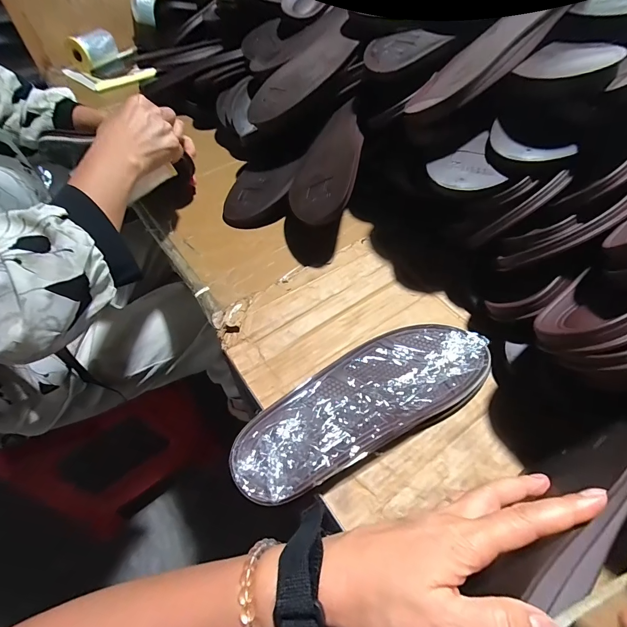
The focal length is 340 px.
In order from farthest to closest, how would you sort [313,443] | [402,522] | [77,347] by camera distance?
[77,347], [313,443], [402,522]

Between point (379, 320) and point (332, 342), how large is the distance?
66 mm

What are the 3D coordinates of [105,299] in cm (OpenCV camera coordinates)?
(-21.7, -1.4, 35.3)

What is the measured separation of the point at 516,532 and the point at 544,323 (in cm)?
16.9

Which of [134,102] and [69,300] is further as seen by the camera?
[134,102]

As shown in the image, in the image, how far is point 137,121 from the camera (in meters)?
0.383

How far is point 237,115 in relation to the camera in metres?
0.590

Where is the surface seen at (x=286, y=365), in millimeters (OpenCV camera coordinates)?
(-30, 57, 374)

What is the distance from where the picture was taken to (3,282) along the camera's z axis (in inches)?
10.84

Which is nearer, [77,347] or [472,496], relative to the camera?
[472,496]

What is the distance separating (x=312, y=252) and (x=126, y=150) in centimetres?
24.1

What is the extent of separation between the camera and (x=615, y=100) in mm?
295

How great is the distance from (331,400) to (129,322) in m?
0.423

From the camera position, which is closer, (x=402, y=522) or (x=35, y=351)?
(x=402, y=522)

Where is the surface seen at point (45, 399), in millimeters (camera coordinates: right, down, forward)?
(-410, 131, 517)

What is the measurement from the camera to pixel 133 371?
566mm

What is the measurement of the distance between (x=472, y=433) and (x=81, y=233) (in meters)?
0.414

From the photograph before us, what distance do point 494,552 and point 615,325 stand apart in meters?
0.171

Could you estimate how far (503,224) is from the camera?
1.166 ft

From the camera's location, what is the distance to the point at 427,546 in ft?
0.641

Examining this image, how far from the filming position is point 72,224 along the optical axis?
1.027ft

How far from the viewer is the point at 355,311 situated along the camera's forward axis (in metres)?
0.416

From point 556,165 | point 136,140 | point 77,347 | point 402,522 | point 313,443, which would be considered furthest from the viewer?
point 77,347
